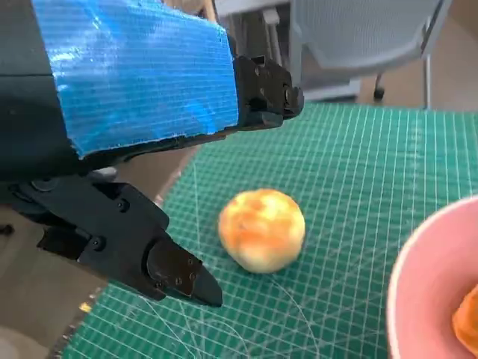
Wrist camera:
> Quick one: depth of the round golden bread roll seen at <261, 222>?
24.6 centimetres from the camera.
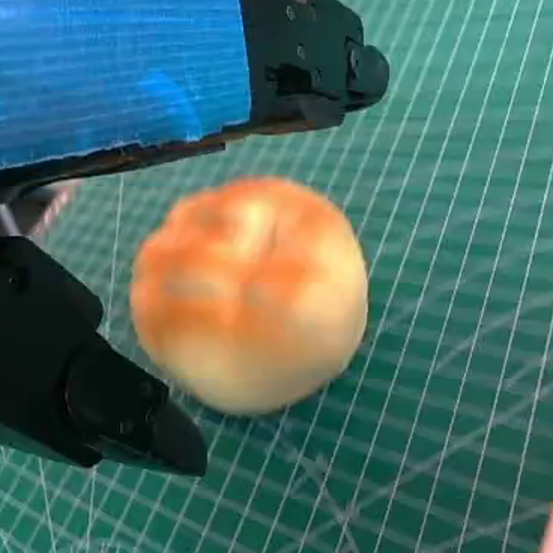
> Quick one: depth of the round golden bread roll?
16.3 centimetres from the camera.
